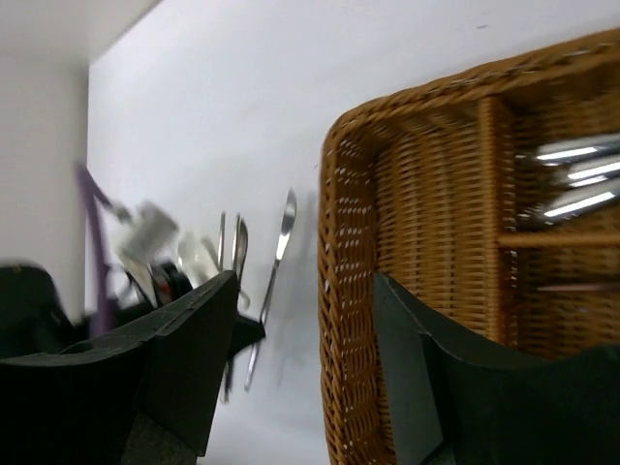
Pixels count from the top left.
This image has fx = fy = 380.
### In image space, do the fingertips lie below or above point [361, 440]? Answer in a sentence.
The fingertips appear above point [361, 440] in the picture.

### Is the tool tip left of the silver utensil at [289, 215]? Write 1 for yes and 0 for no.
0

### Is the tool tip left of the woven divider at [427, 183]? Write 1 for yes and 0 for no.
1

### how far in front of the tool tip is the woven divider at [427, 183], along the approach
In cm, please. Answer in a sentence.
The woven divider at [427, 183] lies ahead of the gripper tips, along the gripper axis, by 14.0 cm.

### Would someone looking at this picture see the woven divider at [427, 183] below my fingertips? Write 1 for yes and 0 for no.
0.

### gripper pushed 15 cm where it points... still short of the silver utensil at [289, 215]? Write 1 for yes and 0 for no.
1

